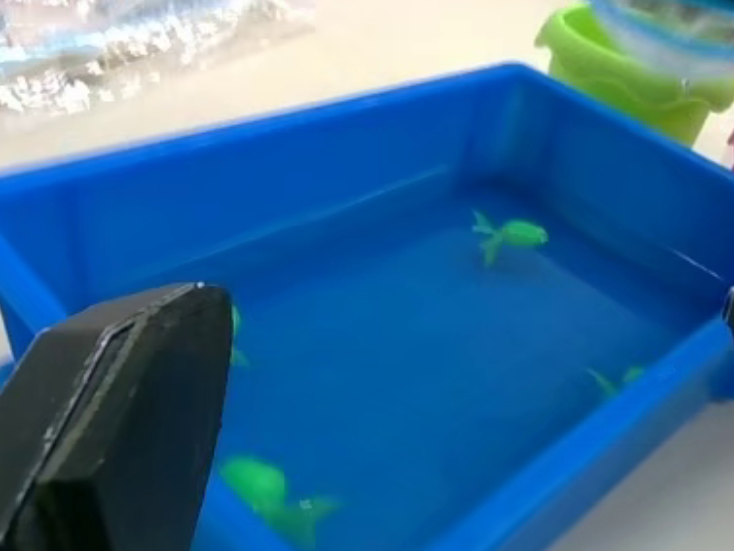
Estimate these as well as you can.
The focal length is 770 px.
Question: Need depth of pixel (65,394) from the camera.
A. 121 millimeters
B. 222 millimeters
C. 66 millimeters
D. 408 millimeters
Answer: C. 66 millimeters

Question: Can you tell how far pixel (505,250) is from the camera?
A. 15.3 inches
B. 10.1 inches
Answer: A. 15.3 inches

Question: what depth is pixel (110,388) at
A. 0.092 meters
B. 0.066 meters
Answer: B. 0.066 meters

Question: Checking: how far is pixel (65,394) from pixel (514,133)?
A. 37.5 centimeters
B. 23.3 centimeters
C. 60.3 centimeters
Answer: A. 37.5 centimeters

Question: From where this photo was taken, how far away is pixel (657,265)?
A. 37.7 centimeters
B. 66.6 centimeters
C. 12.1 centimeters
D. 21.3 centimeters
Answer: A. 37.7 centimeters

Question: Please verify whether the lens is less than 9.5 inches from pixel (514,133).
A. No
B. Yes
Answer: A. No

